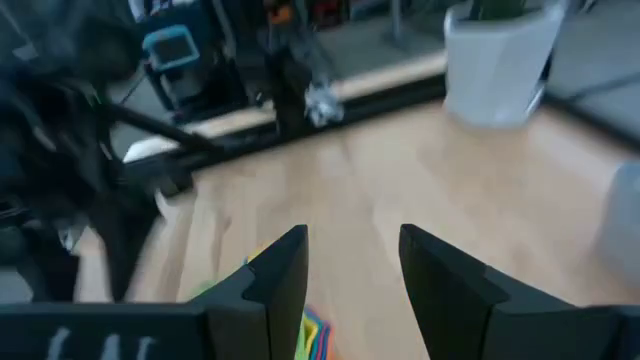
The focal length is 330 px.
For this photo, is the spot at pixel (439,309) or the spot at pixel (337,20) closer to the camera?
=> spot at pixel (439,309)
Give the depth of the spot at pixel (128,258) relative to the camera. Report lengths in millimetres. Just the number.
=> 238
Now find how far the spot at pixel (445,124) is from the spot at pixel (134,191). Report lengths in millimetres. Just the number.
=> 414
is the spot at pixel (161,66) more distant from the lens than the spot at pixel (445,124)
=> Yep.
